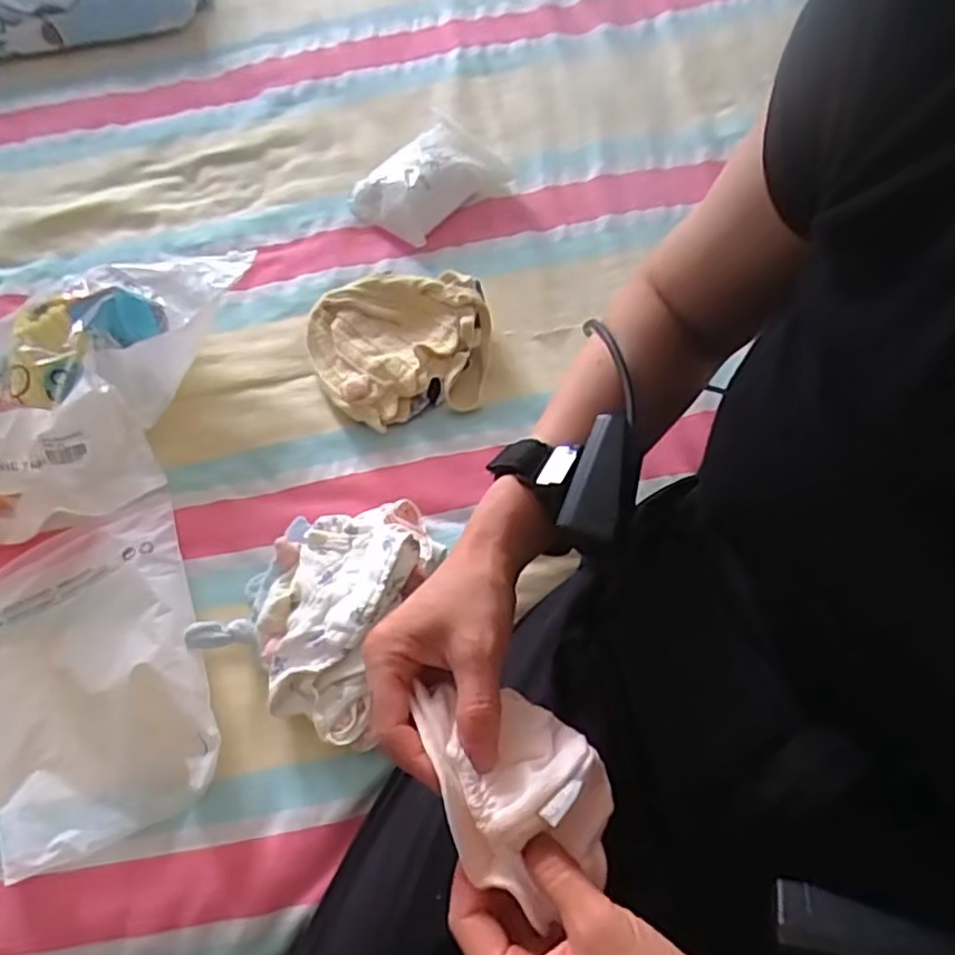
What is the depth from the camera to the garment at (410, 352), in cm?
64.7
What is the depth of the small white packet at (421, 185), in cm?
72.7
